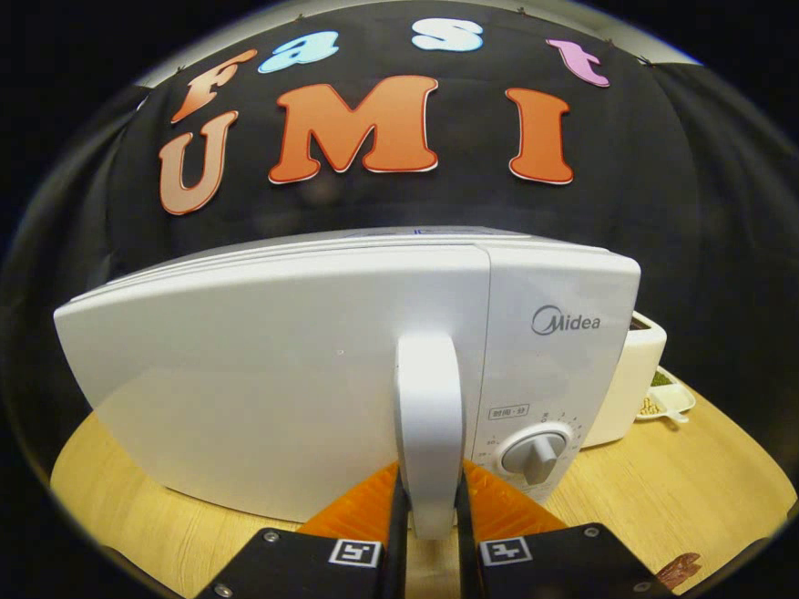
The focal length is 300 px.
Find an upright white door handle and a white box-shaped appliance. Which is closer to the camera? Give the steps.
Upright white door handle: pixel (429, 428), depth ≈ 9.1 cm
White box-shaped appliance: pixel (630, 383), depth ≈ 23.9 cm
Depths: 9.1 < 23.9
Closer to the camera: upright white door handle
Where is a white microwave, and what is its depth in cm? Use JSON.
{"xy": [273, 365], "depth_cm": 11.1}
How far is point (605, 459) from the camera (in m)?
0.262
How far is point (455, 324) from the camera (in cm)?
10.7
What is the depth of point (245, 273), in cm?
9.5
